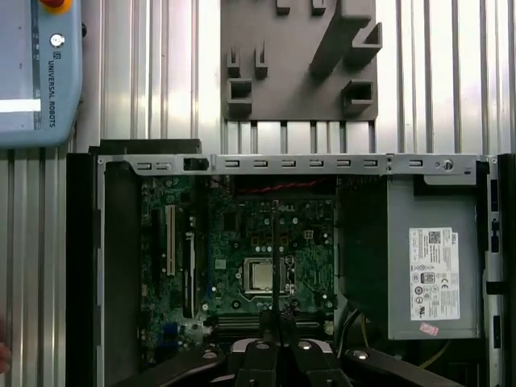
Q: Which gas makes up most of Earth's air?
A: Nitrogen makes up most of Earth's air.
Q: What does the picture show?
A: It shows a top-down view of an opened computer case on a ribbed metal surface, with a robot's gripper at the bottom edge.
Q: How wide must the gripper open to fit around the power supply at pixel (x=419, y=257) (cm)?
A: 14 cm
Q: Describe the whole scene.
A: An open desktop computer case lies on a ribbed metal surface, showing a green motherboard and a grey metal box with a white label on the right. Above it is a dark grey fixture with several raised parts, and part of a light blue Universal Robots device is at the top left. Dark gripper parts reach in from the bottom edge.
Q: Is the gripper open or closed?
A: Hard to tell from this view
